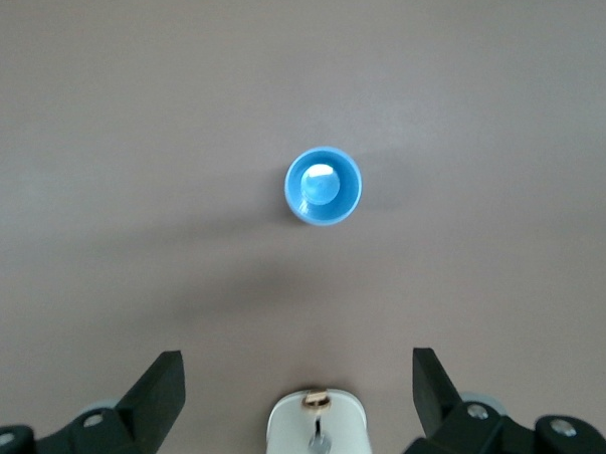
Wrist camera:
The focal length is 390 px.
Aligning the TCP with the blue cup @ column 323, row 187 requires a shift to the right.
In the gripper's forward direction, the gap from the tips to the blue cup @ column 323, row 187 measures 0.362 meters.
